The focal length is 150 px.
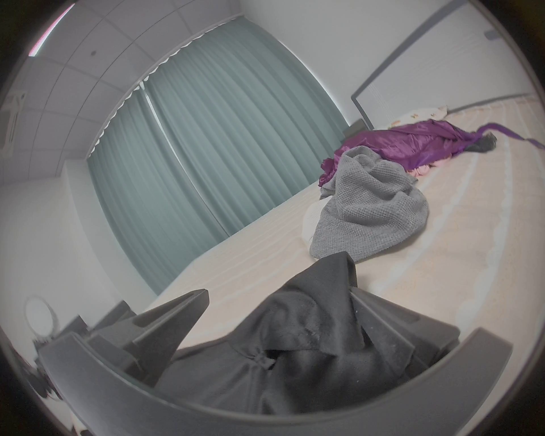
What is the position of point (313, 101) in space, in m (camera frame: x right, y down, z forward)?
(0.424, -1.207, 1.242)

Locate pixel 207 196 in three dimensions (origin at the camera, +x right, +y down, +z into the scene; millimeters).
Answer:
(-659, -230, 1423)

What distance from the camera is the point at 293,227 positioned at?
1.385 ft

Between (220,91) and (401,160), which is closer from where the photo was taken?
(401,160)

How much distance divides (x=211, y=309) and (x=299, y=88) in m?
1.851

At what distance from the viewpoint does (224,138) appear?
1308mm

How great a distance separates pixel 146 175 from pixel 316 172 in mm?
1922

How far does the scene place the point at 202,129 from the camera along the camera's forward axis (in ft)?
4.203

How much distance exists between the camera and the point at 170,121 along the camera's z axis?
1.249m

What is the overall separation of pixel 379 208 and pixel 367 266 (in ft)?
0.215

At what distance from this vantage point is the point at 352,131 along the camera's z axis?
46.81 inches

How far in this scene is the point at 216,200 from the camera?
1.434 meters

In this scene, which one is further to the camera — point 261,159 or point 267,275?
point 261,159

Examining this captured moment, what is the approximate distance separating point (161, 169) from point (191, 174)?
411mm

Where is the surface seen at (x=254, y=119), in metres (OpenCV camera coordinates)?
(-0.173, -0.973, 1.270)

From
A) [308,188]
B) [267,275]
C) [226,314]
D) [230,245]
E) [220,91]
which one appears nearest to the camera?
[226,314]

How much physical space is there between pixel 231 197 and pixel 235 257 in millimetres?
1022

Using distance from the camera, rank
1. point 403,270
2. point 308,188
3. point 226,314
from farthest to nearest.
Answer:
point 308,188, point 226,314, point 403,270

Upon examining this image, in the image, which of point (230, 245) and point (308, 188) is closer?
point (230, 245)

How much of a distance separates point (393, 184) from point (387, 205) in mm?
42

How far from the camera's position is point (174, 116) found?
1237mm

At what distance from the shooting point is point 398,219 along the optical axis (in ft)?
0.409

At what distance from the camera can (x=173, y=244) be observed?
1.532 m
